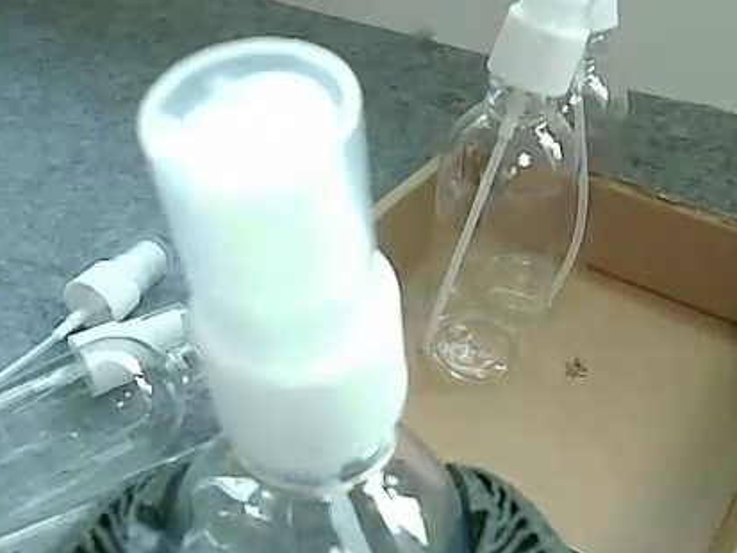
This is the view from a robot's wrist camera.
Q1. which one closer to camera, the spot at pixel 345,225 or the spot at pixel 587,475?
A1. The spot at pixel 345,225.

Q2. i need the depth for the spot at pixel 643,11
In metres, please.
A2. 0.430 m.

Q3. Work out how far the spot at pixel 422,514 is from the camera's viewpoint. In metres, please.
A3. 0.103 m.

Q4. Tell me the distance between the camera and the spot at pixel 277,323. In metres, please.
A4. 0.079 m.

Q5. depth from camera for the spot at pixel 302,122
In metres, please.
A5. 0.072 m.

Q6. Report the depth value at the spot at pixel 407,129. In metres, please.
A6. 0.417 m.

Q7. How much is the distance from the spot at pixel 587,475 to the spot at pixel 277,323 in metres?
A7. 0.198 m.

